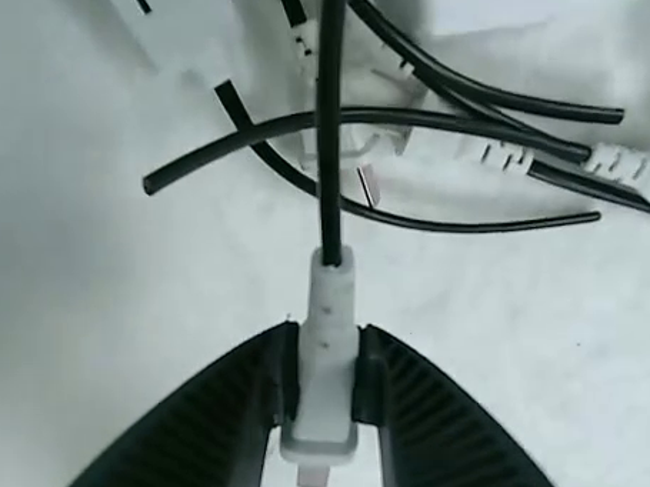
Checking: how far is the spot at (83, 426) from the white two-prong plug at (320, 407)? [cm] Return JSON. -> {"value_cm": 12.3}
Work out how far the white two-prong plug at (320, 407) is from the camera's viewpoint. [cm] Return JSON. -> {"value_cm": 12.8}
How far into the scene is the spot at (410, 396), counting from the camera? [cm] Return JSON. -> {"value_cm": 11.0}
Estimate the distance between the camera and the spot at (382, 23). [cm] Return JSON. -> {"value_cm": 16.0}
